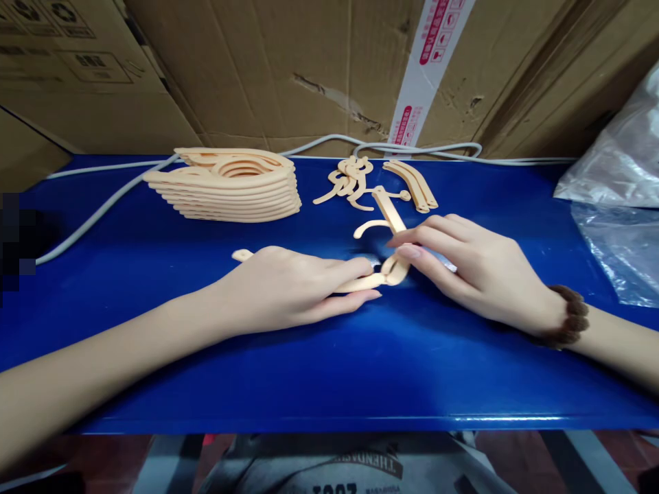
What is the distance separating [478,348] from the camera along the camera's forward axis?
0.178 metres

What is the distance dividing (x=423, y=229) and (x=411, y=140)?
0.869 feet

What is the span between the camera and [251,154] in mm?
226

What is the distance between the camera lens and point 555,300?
0.153 m

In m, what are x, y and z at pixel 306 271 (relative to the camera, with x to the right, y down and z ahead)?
(-0.015, 0.021, 0.143)

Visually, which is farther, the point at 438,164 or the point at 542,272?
the point at 438,164

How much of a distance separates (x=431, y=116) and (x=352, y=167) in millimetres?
138

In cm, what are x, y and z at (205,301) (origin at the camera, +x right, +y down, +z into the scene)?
(-8.3, 4.8, 15.3)

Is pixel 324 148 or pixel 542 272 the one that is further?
pixel 324 148

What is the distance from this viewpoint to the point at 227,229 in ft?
0.861

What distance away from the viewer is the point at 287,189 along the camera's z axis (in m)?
0.222

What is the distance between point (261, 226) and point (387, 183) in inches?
7.46

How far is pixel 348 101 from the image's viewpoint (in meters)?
0.281

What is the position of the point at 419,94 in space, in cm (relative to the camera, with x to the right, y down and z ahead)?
(11.2, -25.5, 27.1)

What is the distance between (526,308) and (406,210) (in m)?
0.177

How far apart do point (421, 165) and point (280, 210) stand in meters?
0.285

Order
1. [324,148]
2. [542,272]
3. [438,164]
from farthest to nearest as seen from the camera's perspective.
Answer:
[438,164]
[324,148]
[542,272]

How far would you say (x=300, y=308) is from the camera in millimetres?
149

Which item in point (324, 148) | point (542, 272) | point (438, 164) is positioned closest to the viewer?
point (542, 272)

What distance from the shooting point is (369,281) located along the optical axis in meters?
0.177

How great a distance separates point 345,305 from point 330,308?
1.2 centimetres

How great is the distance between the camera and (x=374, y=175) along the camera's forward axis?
0.315 meters
